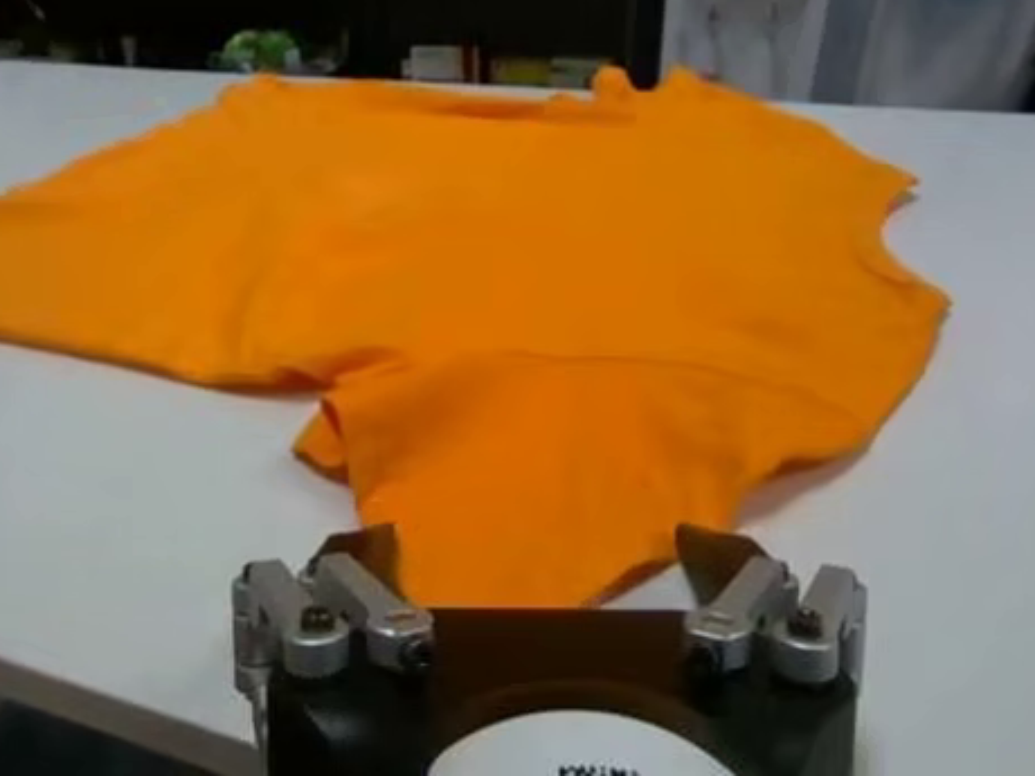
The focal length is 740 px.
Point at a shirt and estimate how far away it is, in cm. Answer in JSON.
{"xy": [451, 264], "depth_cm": 37.8}
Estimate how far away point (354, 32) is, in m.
2.02
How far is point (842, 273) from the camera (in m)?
0.35
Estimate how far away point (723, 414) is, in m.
0.26
